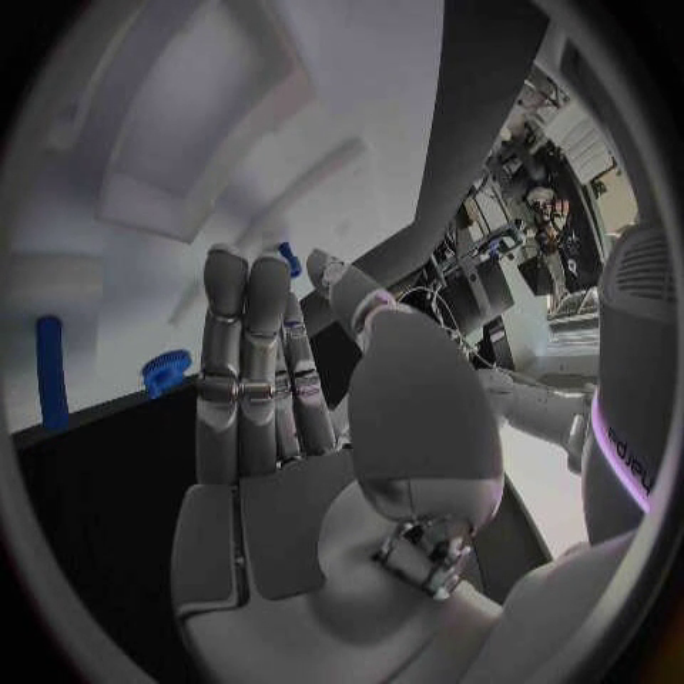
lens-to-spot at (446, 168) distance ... 5.5 inches
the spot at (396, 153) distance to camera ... 3.9 inches
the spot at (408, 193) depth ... 5.9 inches
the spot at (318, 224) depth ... 5.1 inches
